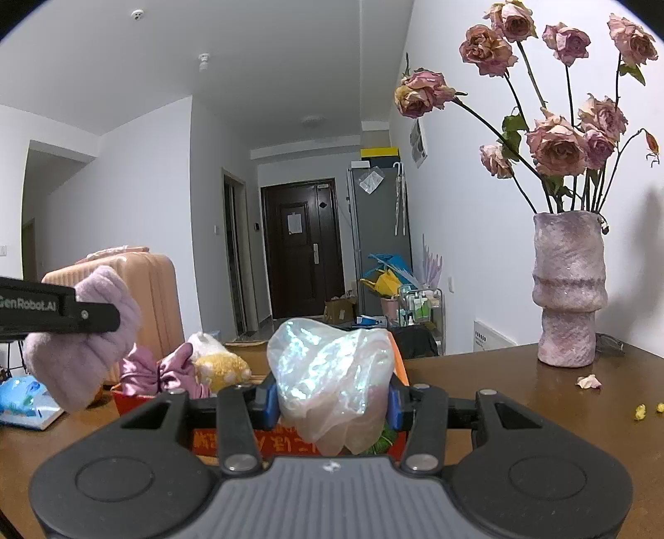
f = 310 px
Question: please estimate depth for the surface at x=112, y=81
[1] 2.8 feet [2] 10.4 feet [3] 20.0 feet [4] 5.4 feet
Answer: [4]

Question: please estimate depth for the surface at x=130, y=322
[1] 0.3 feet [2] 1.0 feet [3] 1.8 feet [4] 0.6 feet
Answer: [4]

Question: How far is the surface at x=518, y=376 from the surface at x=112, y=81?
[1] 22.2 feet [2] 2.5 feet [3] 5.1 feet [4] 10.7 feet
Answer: [4]

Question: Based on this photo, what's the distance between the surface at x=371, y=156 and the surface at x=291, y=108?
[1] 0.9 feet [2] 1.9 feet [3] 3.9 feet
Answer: [3]

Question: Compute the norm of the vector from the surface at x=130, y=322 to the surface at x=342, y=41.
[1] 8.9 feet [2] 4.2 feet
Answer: [1]

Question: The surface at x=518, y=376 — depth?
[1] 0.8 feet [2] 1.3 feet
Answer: [2]

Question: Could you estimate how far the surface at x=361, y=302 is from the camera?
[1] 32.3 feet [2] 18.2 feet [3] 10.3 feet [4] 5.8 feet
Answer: [3]

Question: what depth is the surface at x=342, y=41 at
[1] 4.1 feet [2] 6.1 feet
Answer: [2]

